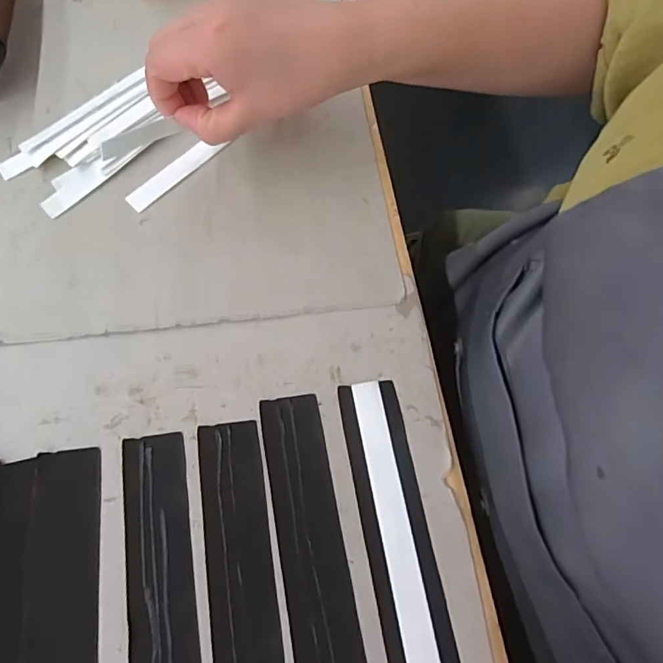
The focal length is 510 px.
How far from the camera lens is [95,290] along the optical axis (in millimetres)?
290

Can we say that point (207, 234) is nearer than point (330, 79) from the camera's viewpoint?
No

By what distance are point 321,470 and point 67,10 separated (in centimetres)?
39.4

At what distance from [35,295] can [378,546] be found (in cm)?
23.2

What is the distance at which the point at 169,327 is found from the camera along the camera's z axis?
29.2cm

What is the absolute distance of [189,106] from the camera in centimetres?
27.8

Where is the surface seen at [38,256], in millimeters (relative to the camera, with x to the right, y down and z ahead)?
(-180, -47, 290)

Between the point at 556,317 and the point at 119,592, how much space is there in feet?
0.783

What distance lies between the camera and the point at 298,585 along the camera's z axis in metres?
0.269

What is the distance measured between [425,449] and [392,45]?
8.53 inches

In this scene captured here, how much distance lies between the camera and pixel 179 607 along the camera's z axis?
26.1 centimetres

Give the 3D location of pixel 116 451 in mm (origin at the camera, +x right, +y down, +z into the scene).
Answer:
(-116, 60, 273)

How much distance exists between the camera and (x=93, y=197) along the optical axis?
0.308 m

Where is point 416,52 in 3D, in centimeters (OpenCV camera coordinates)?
(4.6, -15.7, 26.7)

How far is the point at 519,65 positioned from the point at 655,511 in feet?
0.838

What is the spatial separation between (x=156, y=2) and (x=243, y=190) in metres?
0.194

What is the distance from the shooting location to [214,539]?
0.880 ft

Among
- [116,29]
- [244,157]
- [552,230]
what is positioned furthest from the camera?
[116,29]

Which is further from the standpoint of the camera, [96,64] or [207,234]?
[96,64]

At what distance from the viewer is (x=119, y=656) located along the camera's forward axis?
0.252m

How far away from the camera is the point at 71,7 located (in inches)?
13.82

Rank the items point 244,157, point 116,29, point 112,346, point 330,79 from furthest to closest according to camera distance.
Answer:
point 116,29 → point 244,157 → point 112,346 → point 330,79

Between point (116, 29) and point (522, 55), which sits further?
point (116, 29)
